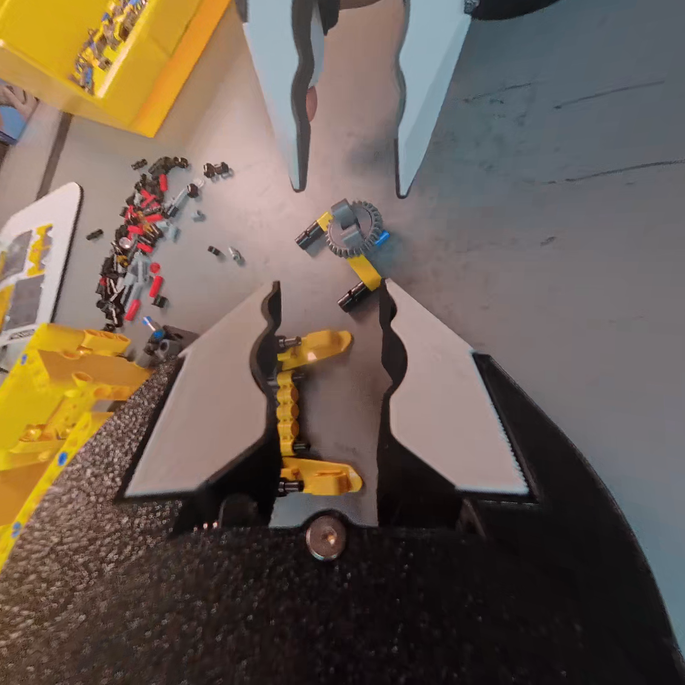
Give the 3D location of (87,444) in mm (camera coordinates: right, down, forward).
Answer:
(-52, 20, 70)

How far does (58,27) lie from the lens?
38.0cm

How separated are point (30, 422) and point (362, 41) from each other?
28.6cm

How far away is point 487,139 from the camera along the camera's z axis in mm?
155

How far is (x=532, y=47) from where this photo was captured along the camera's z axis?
15.4 centimetres

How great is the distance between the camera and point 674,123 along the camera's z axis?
0.12 metres

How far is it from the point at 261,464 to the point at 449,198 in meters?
0.14

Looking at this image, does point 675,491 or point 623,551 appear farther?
point 675,491

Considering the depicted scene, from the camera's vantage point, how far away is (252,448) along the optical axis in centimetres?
7.0

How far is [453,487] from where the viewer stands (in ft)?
0.21

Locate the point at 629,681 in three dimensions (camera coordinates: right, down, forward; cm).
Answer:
(3.3, 3.9, 4.3)

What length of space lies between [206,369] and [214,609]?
2.14 inches

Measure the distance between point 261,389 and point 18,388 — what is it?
5.88 inches

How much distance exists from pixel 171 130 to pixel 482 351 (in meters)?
0.31

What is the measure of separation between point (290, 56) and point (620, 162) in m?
0.13

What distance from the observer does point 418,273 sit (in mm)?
158

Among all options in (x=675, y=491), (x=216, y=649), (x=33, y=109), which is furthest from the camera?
(x=33, y=109)

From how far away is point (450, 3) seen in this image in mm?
109

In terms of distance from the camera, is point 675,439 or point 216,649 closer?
point 216,649

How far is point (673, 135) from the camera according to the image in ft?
0.41

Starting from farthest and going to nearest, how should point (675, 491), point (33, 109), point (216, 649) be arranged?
point (33, 109)
point (675, 491)
point (216, 649)

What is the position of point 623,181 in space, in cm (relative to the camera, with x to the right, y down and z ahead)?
(10.6, -6.2, 12.8)

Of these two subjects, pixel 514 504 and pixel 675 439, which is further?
pixel 675 439
